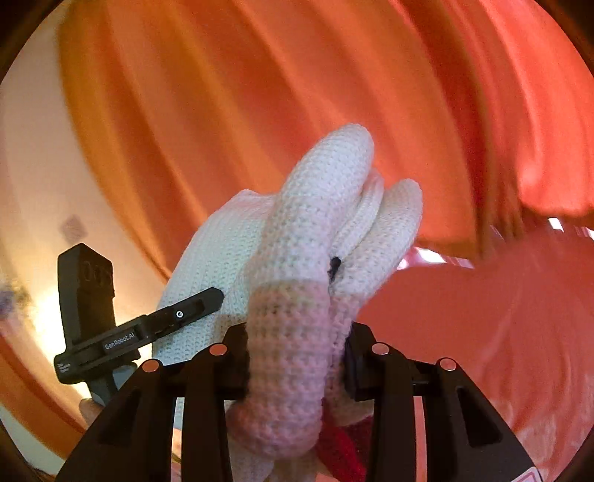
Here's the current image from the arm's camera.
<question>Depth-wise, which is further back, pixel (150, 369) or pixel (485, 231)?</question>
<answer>Pixel (485, 231)</answer>
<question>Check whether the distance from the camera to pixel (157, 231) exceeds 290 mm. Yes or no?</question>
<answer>Yes</answer>
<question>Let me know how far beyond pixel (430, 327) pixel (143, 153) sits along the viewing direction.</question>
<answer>81 mm</answer>
